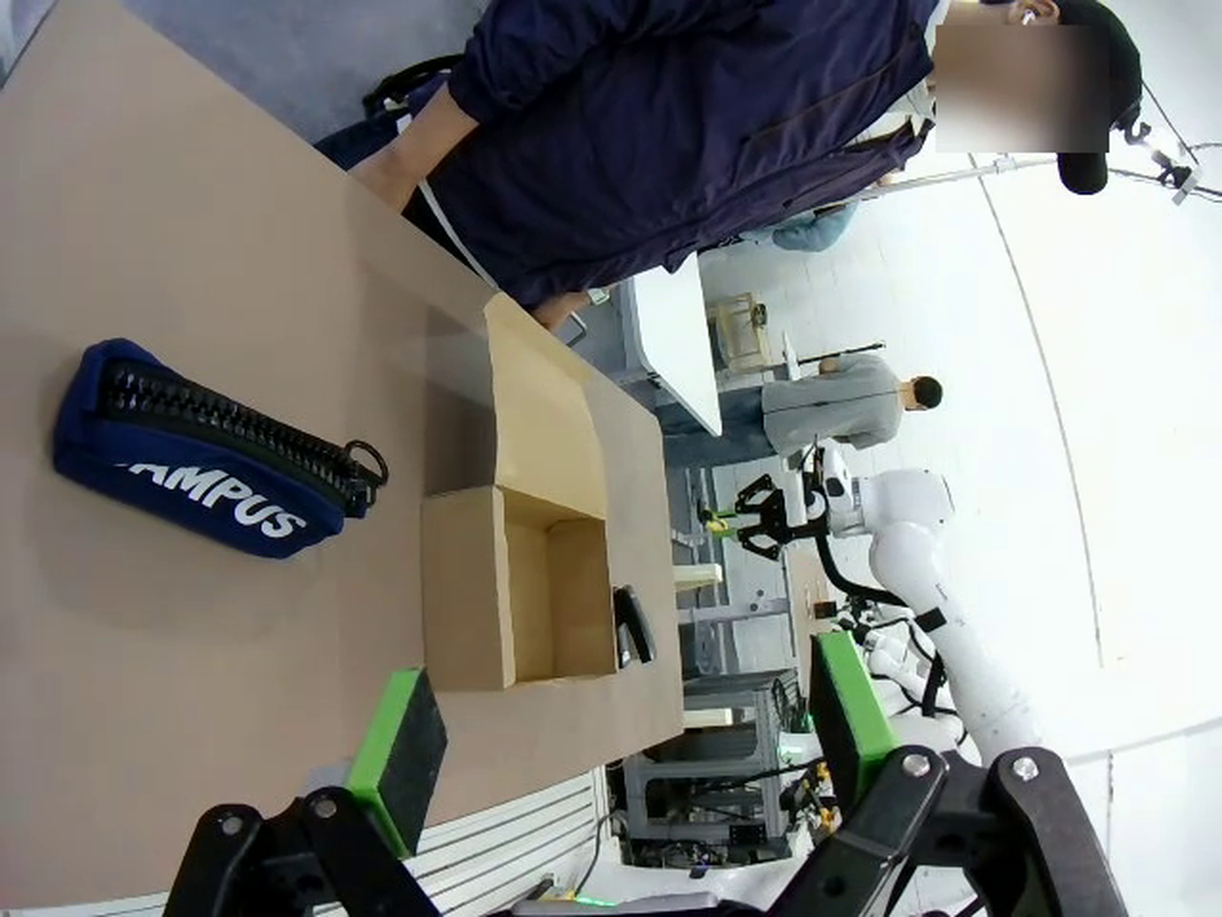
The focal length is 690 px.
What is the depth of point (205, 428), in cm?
34.0
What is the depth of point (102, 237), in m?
0.347
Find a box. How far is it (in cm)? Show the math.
Pixel: (558, 625)
Edges: (498, 296), (522, 682)
Size in the image = sqrt((522 - 498)**2 + (682 - 296)**2) = 387 px
True size ~ 41.7 cm
Distance from the camera = focal length * true size / size in the image = 690 * 41.7 / 387 = 74.3 cm
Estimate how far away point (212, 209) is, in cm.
44.0
